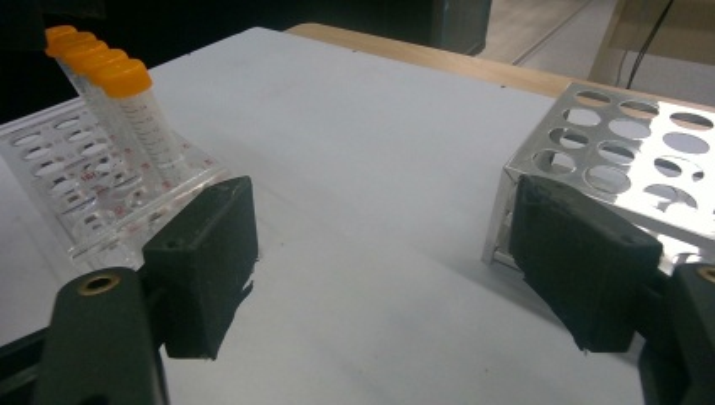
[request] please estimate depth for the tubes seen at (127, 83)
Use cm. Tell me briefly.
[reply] Approximately 17.0 centimeters.
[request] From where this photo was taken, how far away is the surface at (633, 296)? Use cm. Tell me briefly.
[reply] Approximately 7.0 centimeters.
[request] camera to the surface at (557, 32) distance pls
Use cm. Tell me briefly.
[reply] The camera is 230.0 centimeters from the surface at (557, 32).
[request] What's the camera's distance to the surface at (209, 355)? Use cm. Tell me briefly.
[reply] That's 7.2 centimeters.
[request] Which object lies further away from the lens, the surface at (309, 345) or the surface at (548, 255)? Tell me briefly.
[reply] the surface at (309, 345)
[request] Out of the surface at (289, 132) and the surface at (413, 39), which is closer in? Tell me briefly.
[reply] The surface at (289, 132), it seems.
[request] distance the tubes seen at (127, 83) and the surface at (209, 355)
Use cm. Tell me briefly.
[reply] Approximately 15.2 centimeters.
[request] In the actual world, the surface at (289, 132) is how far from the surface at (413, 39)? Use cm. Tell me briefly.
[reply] Estimated: 128.2 centimeters.
